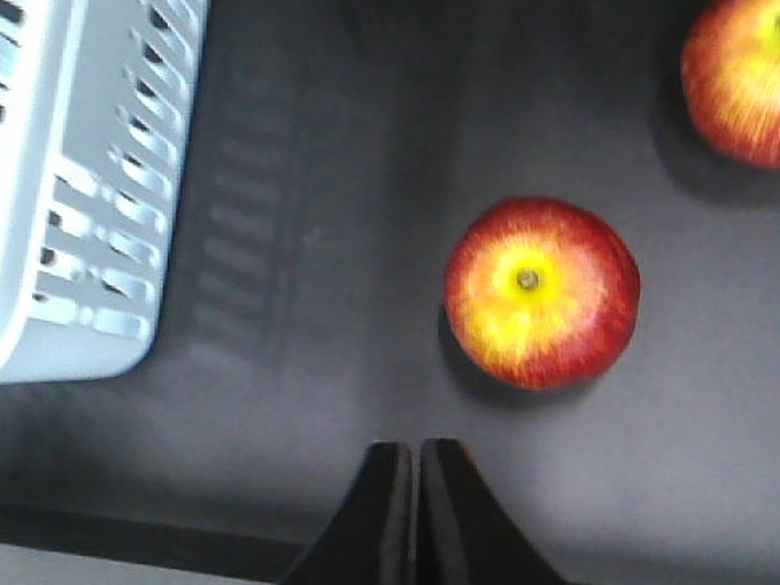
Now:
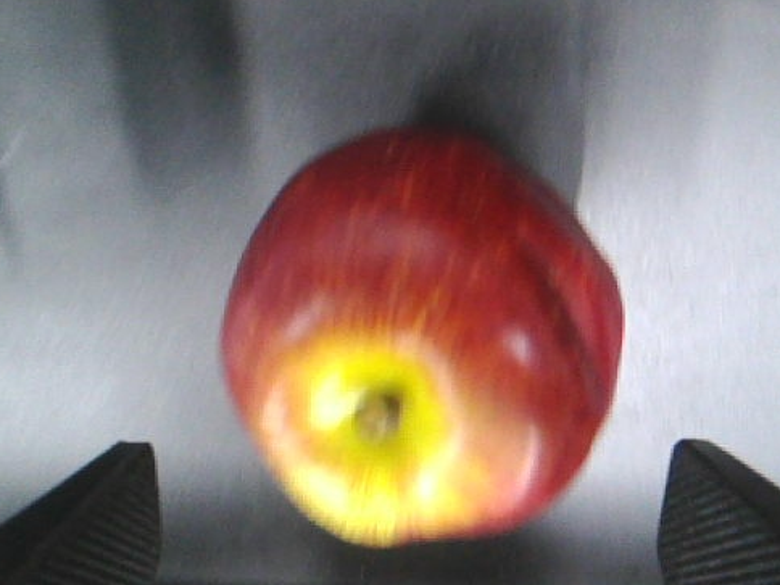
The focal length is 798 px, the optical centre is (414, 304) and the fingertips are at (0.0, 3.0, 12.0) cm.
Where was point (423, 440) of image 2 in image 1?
[546, 293]
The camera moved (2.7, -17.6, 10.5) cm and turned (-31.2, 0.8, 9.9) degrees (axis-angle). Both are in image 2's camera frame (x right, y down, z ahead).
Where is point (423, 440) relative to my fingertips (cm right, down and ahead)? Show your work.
In image 1: (546, 293)
Lens distortion: small
Corrected for the turn = (546, 293) rotated by (31.2, -0.8, -9.9) degrees = (510, -220)
Shift in y = -220 - 440 = -660 px
Pixels from centre = -220 - 304 = -524 px
Depth = (focal length * move down - pixels from centre * move ahead) / shift = (798 * (-17.6) - (-524) * 10.5) / (-660) = (-14044.8 - (-5502)) / (-660) = -8542.8 / (-660) = 12.9 cm
Right of the camera = (x - centre x) * depth / focal length = (423 - 414) * 12.9 / 798 = 0.1 cm
Down from the camera = (y - centre y) * depth / focal length = (440 - 304) * 12.9 / 798 = 2.2 cm
From the fingertips = (right, down, depth) - fingertips = (0.1, 2.2, 12.9) - (0.0, 3.0, 12.0) = (0.1, -0.8, 0.9) cm
Between the fingers? maybe
